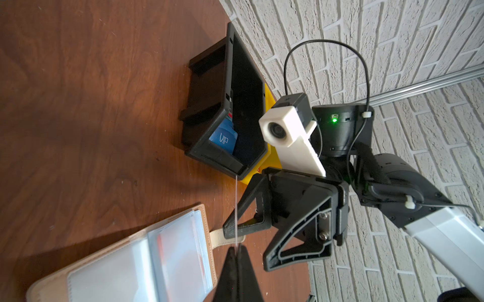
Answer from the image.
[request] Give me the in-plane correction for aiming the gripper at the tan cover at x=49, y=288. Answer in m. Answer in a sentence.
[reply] Adjust 0.121 m left and 0.032 m down.
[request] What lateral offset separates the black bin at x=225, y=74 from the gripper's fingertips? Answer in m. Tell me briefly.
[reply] Maybe 0.011 m left.
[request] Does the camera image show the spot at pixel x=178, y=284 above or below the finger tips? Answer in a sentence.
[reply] In the camera image, the spot at pixel x=178, y=284 is below the finger tips.
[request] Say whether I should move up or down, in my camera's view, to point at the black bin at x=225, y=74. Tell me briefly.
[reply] Direction: up.
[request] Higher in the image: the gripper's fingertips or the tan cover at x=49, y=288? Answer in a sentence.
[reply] In the image, the gripper's fingertips appear higher than the tan cover at x=49, y=288.
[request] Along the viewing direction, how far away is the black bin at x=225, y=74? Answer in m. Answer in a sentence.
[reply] It's roughly 0.199 m from the lens.
